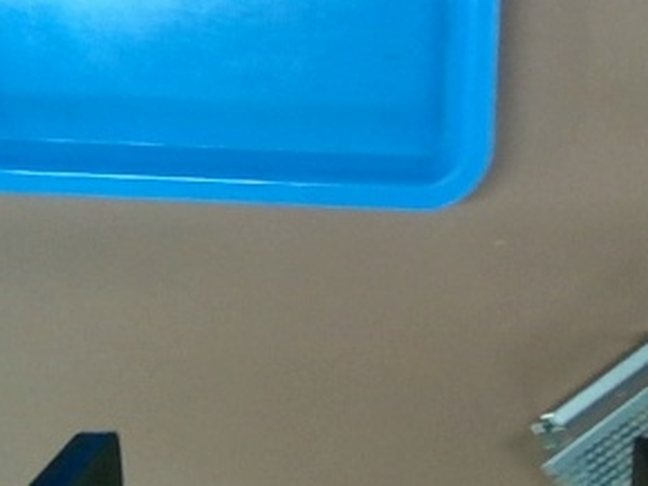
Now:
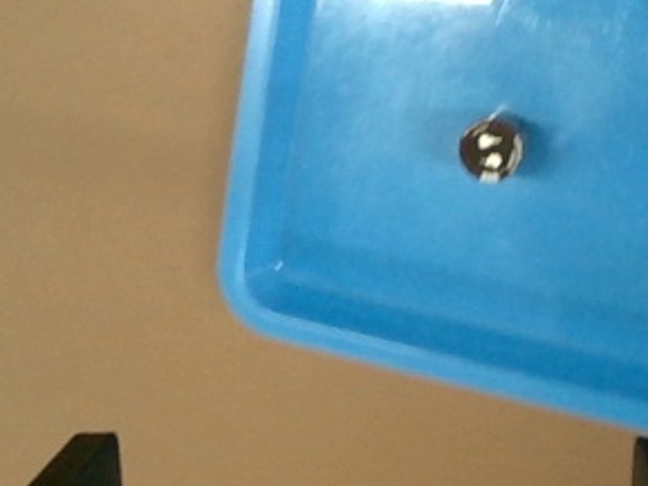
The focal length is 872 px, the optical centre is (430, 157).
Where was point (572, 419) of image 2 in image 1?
[258, 220]
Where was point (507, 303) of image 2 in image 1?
[174, 119]
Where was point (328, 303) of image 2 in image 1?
[1, 149]
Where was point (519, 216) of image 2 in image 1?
[166, 33]
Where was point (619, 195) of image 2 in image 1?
out of view
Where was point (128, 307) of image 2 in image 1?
out of view
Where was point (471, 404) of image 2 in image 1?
[163, 224]
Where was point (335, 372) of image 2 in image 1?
[28, 221]
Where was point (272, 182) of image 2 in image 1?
out of view
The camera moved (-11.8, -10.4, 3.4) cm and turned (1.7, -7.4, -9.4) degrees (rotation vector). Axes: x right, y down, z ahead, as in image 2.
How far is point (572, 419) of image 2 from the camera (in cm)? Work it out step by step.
In image 1: (258, 220)
Lens distortion: small
With the camera's turn undone = (258, 220) rotated by (-1.7, 7.4, 9.4) degrees = (362, 225)
Parallax in x = 362 - 572 = -210 px
Pixels from centre = 362 - 430 = -68 px
Depth = (focal length * move right - pixels from centre * move ahead) / parallax = (872 * (-11.8) - (-68) * 3.4) / (-210) = (-10289.6 - (-231.2)) / (-210) = -10058.4 / (-210) = 47.9 cm
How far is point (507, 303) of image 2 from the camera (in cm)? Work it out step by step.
In image 1: (174, 119)
Lens distortion: small
With the camera's turn undone = (174, 119) rotated by (-1.7, 7.4, 9.4) degrees = (299, 115)
Parallax in x = 299 - 507 = -208 px
Pixels from centre = 299 - 430 = -131 px
Depth = (focal length * move right - pixels from centre * move ahead) / parallax = (872 * (-11.8) - (-131) * 3.4) / (-208) = (-10289.6 - (-445.4)) / (-208) = -9844.2 / (-208) = 47.3 cm
